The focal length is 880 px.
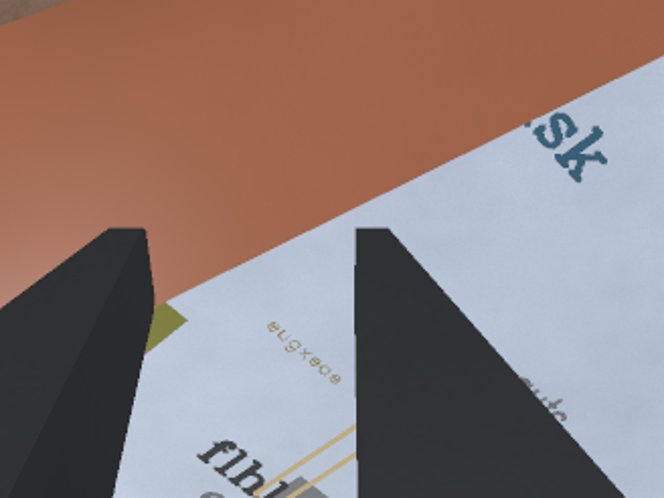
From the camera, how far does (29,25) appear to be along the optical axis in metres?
0.25

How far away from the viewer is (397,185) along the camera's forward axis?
27.3 centimetres

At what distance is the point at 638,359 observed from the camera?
30.5 cm

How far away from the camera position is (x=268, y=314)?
303 mm

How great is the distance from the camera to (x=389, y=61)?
25.1 cm
